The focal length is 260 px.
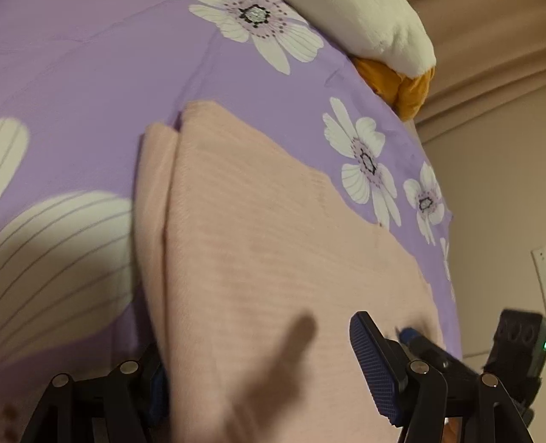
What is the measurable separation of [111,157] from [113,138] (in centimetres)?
1.2

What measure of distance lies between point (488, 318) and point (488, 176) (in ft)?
2.255

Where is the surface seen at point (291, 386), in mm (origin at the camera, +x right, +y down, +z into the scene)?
(9, 84, 114)

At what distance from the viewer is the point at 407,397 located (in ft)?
0.206

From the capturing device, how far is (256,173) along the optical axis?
0.511 feet

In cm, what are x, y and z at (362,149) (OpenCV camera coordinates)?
(14.7, -12.1, 40.6)

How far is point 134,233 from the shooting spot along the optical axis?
0.326 feet

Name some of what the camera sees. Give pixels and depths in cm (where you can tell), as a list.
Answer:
- pink garment (280,262): 14.2 cm
- purple floral bedcover (67,84)

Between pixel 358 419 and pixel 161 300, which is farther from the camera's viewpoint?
pixel 358 419

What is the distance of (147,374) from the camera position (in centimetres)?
6.9

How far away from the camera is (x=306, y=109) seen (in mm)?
306

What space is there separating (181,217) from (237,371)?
70mm

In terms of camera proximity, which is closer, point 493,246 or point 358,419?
point 358,419

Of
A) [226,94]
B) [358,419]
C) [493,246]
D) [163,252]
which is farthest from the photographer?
[493,246]

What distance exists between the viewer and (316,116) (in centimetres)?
31.8

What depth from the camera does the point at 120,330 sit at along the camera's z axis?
80mm

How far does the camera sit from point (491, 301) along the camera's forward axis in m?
0.768

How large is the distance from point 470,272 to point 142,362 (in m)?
1.238
